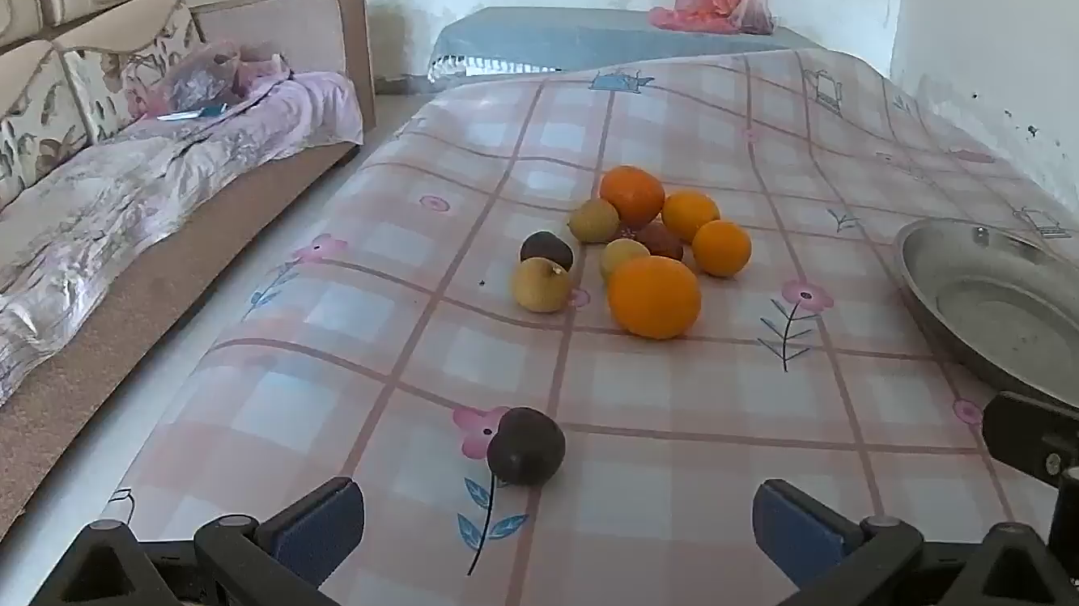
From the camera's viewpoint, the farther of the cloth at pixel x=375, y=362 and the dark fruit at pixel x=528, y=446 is the cloth.
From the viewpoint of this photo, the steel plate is 26 cm away.
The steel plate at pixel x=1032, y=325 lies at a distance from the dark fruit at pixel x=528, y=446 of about 29 cm.
